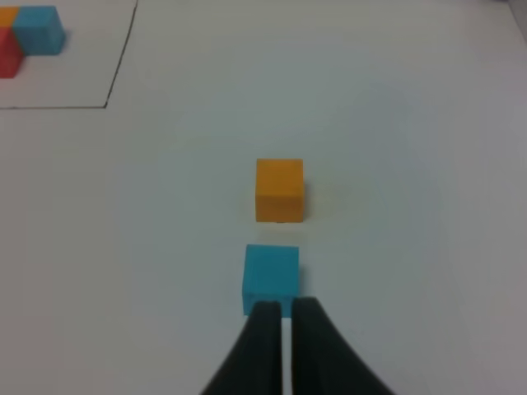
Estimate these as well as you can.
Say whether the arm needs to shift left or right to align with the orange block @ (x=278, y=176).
right
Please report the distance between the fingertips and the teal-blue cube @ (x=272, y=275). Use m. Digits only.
0.251
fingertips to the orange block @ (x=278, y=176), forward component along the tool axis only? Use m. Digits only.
0.300
